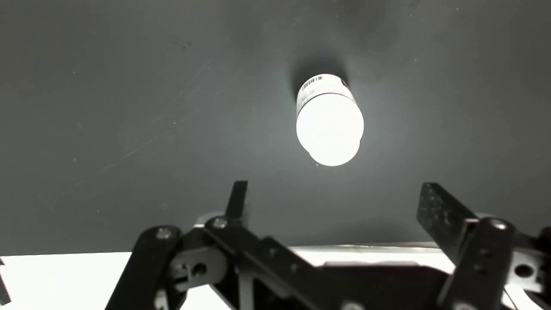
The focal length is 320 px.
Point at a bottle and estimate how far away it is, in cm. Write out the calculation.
Location: (329, 122)
Endpoints: (296, 119), (363, 119)
Size in pixels = 363 - 296 = 67 px
True size ≈ 5.3 cm
Depth = focal length × true size / size in pixels = 320 × 5.3 / 67 = 25.3 cm
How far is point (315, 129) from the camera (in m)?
0.248
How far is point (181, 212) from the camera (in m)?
0.411
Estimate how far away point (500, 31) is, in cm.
28.5
